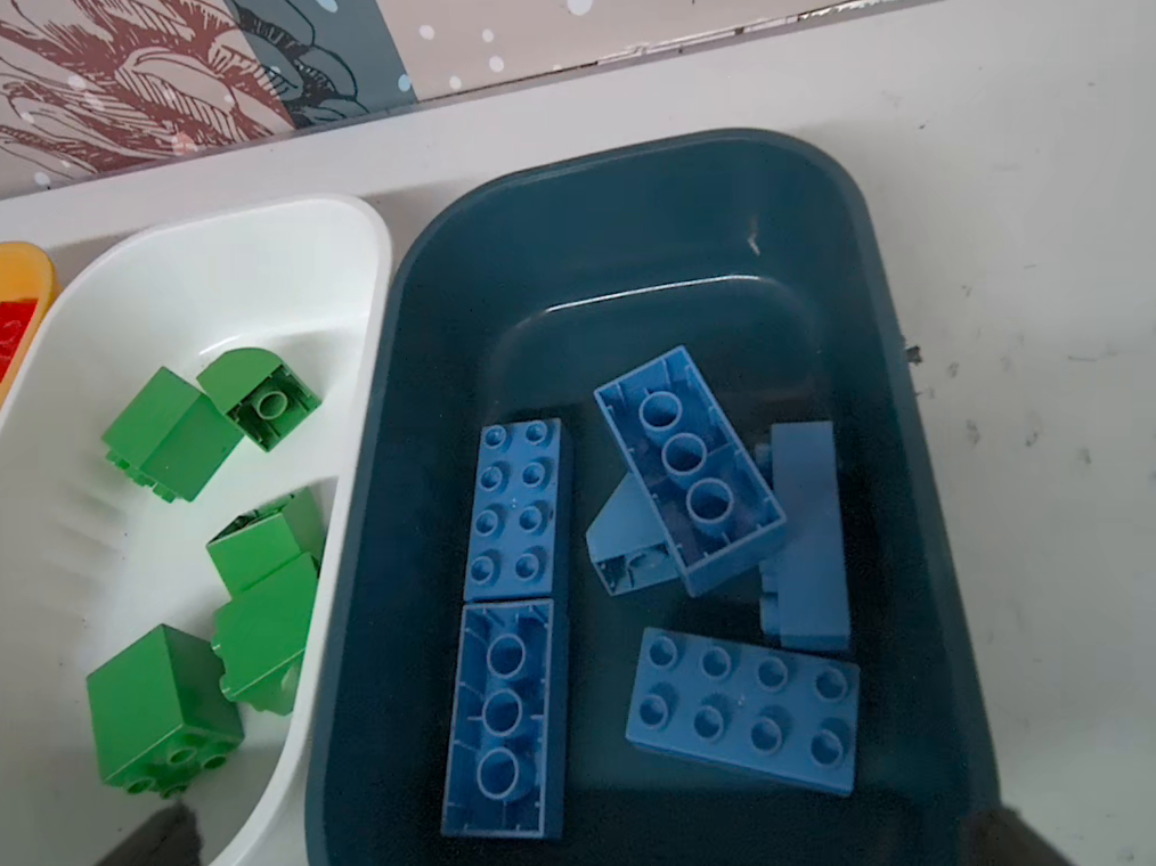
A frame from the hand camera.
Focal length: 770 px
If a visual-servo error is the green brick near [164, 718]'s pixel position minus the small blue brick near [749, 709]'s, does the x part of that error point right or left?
left
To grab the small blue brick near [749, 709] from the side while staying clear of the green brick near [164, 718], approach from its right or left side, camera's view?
right
